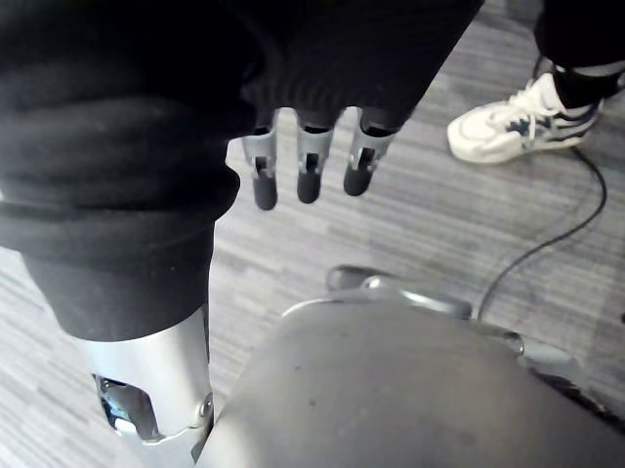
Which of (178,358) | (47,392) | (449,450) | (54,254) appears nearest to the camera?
(54,254)

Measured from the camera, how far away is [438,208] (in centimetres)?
62.3

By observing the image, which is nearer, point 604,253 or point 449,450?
point 449,450

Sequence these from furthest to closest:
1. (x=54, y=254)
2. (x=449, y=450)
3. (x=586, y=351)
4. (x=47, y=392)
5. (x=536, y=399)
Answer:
1. (x=47, y=392)
2. (x=586, y=351)
3. (x=536, y=399)
4. (x=449, y=450)
5. (x=54, y=254)

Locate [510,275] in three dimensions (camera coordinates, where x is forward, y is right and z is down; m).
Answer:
(0.580, 0.403, 0.060)

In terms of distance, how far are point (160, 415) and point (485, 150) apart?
66.6cm

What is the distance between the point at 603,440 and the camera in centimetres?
15.0

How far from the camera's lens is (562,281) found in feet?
1.842

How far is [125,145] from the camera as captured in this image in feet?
0.149

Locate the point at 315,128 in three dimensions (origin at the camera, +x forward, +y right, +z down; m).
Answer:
(0.124, 0.005, -0.049)

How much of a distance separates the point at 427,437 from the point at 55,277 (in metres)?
0.153

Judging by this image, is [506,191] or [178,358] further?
[506,191]

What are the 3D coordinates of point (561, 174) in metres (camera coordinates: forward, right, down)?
(0.588, 0.512, -0.142)

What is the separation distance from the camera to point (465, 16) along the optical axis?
6.8 cm

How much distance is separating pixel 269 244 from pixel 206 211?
0.617m

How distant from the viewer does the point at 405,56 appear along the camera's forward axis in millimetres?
64

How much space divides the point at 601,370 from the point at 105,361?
769mm

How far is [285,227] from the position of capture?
26.51 inches

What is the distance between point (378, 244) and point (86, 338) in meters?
0.607

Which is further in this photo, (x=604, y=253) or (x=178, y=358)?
(x=604, y=253)

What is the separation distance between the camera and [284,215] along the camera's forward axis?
0.678 m

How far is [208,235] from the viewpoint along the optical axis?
2.89 inches

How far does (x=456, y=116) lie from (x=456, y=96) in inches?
1.90
